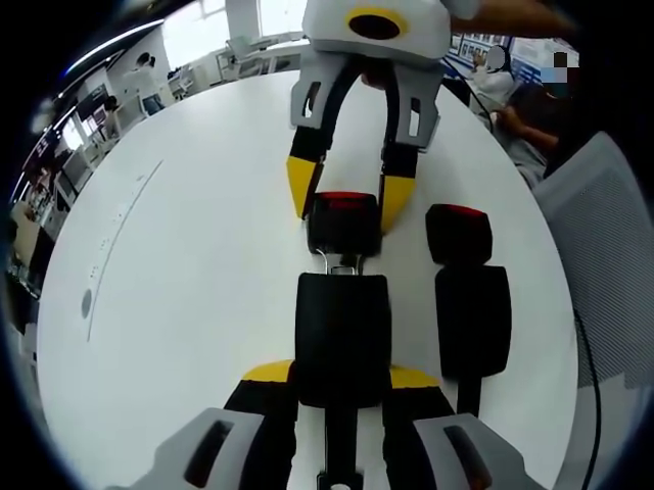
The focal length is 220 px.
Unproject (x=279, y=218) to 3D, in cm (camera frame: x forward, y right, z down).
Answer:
(18.1, -5.0, -3.6)

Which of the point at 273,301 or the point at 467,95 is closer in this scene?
the point at 273,301

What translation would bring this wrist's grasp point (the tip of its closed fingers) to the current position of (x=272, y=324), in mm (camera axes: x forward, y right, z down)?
(27, -49, -14)

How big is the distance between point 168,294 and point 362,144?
262mm

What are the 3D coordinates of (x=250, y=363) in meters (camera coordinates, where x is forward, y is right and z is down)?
(0.129, -0.059, 0.072)

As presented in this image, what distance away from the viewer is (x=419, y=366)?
0.421 feet

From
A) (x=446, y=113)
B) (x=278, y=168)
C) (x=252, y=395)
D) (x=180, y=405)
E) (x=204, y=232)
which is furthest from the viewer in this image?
(x=446, y=113)

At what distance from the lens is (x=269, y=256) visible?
16.6 cm

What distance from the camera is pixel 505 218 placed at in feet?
0.61

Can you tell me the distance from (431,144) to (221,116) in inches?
14.54

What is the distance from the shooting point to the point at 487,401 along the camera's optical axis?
0.365 ft

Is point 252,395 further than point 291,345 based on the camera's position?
No

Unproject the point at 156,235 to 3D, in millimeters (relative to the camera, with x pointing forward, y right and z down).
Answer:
(178, -200, -28)

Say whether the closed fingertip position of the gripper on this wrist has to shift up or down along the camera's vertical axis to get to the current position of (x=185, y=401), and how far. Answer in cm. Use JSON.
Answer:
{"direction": "down", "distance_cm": 5.2}

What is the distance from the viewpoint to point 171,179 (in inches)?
8.67

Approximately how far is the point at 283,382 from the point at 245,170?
216 millimetres

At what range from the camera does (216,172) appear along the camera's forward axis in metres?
0.22

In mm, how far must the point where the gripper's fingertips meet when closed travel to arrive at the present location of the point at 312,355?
21

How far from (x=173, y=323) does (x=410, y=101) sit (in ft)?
0.82

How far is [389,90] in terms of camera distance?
119 millimetres

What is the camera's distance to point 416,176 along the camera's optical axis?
0.680ft

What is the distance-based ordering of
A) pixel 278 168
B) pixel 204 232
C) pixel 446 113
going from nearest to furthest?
pixel 204 232 < pixel 278 168 < pixel 446 113

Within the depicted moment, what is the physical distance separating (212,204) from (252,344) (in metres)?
0.15

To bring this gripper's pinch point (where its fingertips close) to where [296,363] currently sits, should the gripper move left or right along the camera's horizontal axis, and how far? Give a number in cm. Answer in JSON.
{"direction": "left", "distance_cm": 2.5}

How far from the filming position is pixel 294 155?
0.468 feet

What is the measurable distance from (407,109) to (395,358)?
0.17 meters
